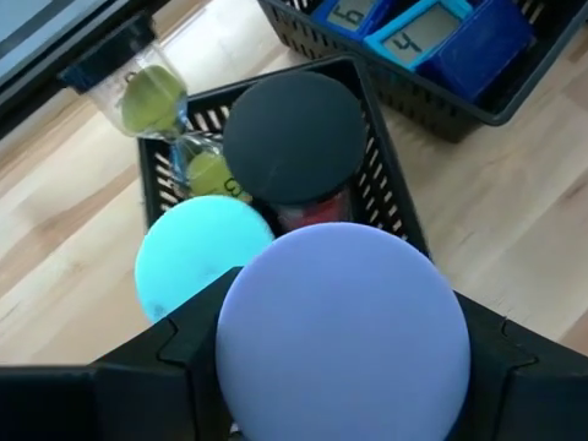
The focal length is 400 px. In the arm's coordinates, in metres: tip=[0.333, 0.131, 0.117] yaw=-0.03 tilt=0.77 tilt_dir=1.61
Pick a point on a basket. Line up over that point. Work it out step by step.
Basket: at (392, 184)
Going straight down, the gripper lands at: (321, 293)
Error right in the picture ≈ 0.033 m
Error up in the picture ≈ 0.058 m
Picture right, in the arm's axes = (cos(yaw), sin(yaw)) = (cos(-0.03), sin(-0.03)) = (1.000, -0.030)
Picture up, in the arm's axes = (-sin(yaw), cos(yaw)) = (0.030, 1.000)
Move = error right × picture right + error up × picture up = 0.033 × (1.000, -0.030) + 0.058 × (0.030, 1.000) = (0.035, 0.057) m
Goal = tip + move = (0.333, 0.131) + (0.035, 0.057) = (0.368, 0.188) m
Length of the move = √(0.035² + 0.057²) = 0.067 m
Lined up before the move (within 0.02 m)? 0.067 ≥ 0.02, so no
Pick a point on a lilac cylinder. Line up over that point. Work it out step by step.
Lilac cylinder: at (342, 330)
Going straight down, the gripper lands at: (321, 293)
Error right in the picture ≈ 0.003 m
Error up in the picture ≈ -0.017 m
Picture right, in the arm's axes = (cos(yaw), sin(yaw)) = (cos(-0.03), sin(-0.03)) = (1.000, -0.030)
Picture up, in the arm's axes = (-sin(yaw), cos(yaw)) = (0.030, 1.000)
Move = error right × picture right + error up × picture up = 0.003 × (1.000, -0.030) + (-0.017) × (0.030, 1.000) = (0.002, -0.017) m
Goal = tip + move = (0.333, 0.131) + (0.002, -0.017) = (0.335, 0.114) m
Length of the move = √(0.002² + (-0.017)²) = 0.017 m
Lined up before the move (within 0.02 m)? 0.017 < 0.02, so yes
